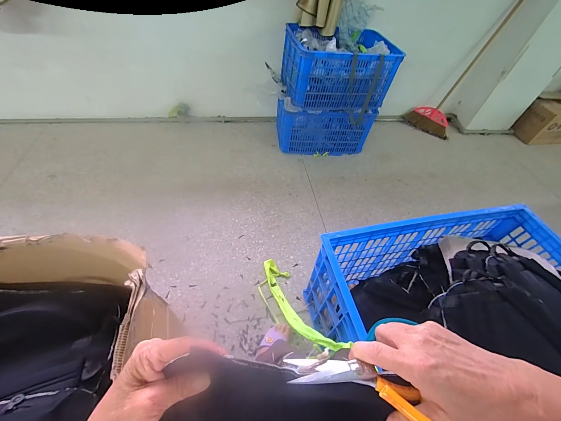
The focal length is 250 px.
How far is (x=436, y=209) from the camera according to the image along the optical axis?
1504mm

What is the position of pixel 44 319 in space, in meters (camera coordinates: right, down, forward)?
(-0.495, 0.228, 0.527)

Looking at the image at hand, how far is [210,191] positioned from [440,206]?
1.391 m

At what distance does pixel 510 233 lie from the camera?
102.4 centimetres

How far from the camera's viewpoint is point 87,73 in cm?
172.0

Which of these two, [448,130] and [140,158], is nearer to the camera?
[140,158]

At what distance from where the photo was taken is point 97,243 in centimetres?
53.6

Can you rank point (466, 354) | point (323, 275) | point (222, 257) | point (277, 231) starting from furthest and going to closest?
point (277, 231) > point (222, 257) > point (323, 275) > point (466, 354)

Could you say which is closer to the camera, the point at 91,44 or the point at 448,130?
the point at 91,44

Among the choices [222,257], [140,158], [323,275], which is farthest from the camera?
[140,158]

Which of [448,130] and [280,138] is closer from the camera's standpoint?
[280,138]

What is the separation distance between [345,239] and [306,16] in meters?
1.283

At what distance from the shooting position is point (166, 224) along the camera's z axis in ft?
4.375

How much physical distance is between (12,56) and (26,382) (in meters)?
1.993

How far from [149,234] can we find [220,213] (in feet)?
1.210

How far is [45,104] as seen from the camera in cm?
171.4

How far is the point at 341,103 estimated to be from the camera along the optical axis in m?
1.543

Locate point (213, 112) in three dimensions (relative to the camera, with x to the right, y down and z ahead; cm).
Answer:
(-52.5, -76.5, 196.1)

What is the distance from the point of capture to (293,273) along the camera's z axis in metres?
1.193

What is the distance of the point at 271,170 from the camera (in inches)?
65.22

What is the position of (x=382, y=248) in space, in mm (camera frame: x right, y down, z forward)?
(382, 141, 945)

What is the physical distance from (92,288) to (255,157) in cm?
125.4

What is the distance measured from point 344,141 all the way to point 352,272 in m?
1.042
